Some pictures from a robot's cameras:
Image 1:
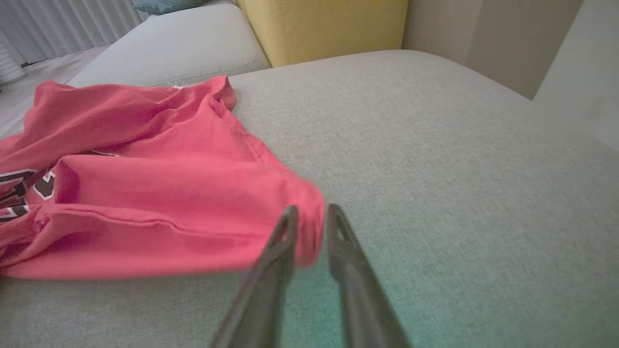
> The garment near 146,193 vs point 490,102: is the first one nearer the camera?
yes
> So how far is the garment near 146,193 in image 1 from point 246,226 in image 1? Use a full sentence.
distance from the garment near 146,193 in image 1 to point 246,226 in image 1 is roughly 7.8 centimeters
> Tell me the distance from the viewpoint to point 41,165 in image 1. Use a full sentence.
Seen from the camera, point 41,165 in image 1 lies at a depth of 18.1 centimeters.
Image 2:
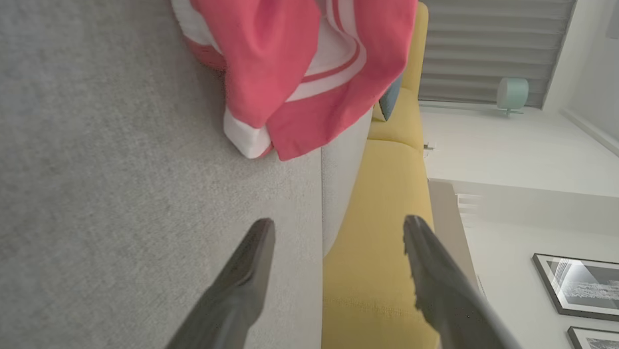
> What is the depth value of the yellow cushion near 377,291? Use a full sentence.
Along the camera's viewing axis, the yellow cushion near 377,291 is 81.2 centimeters out.
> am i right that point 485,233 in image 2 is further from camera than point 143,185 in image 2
yes
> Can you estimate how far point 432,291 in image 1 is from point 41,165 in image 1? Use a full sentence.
The segment joining point 41,165 in image 1 and point 432,291 in image 1 has a length of 30.2 centimeters.
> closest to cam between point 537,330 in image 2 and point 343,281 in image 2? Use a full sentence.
Of point 537,330 in image 2 and point 343,281 in image 2, the one in front from the camera's view is point 343,281 in image 2.
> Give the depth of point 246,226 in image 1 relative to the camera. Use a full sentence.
Along the camera's viewing axis, point 246,226 in image 1 is 15.4 centimeters out.
